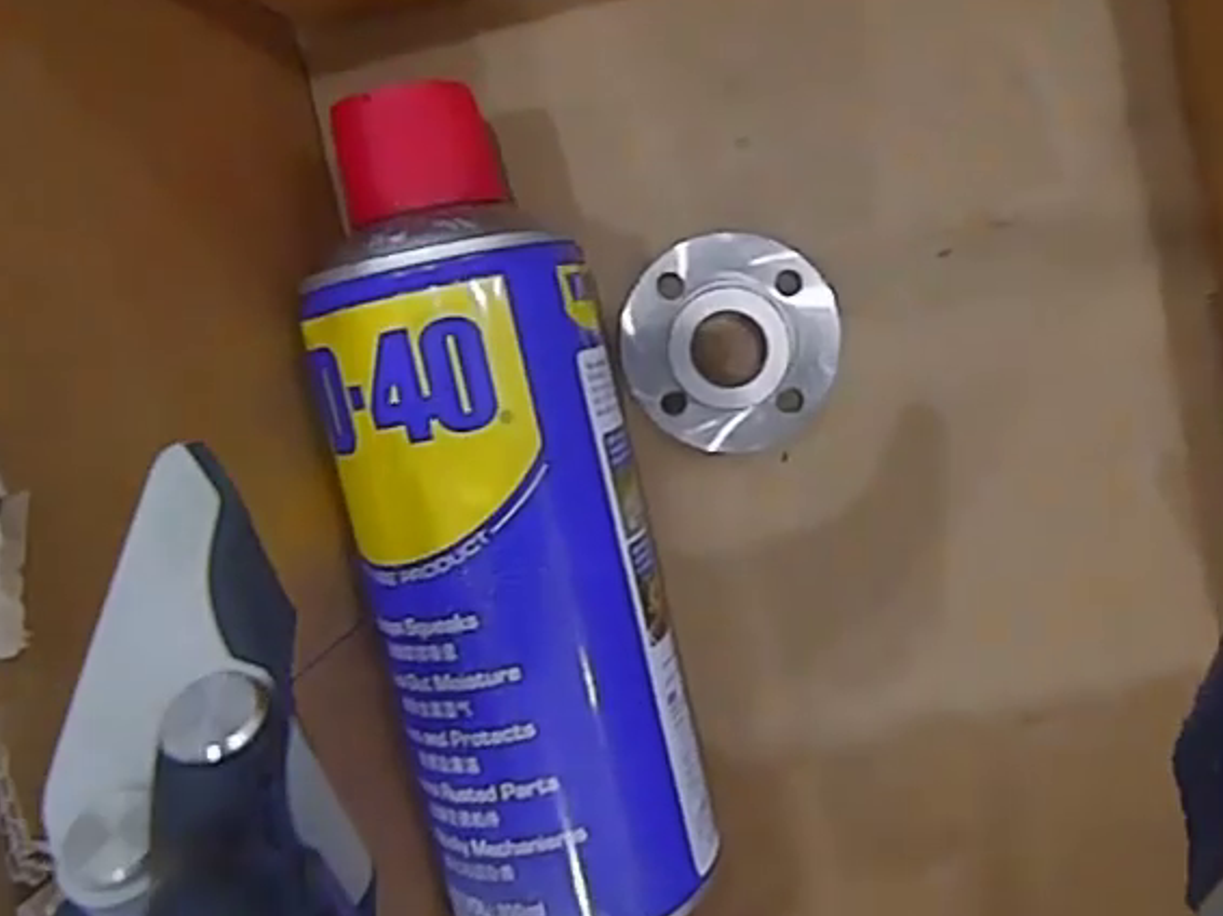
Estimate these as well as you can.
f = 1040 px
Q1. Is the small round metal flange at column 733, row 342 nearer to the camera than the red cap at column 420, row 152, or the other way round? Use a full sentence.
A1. In the comparison between the red cap at column 420, row 152 and the small round metal flange at column 733, row 342, the closer to the camera is the red cap.

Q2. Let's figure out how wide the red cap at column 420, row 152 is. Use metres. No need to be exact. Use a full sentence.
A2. The red cap at column 420, row 152 has a width of 0.03 metres.

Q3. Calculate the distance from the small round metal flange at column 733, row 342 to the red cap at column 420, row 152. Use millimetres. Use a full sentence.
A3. The 3D distance between the small round metal flange at column 733, row 342 and the red cap at column 420, row 152 comes to 87 millimetres.

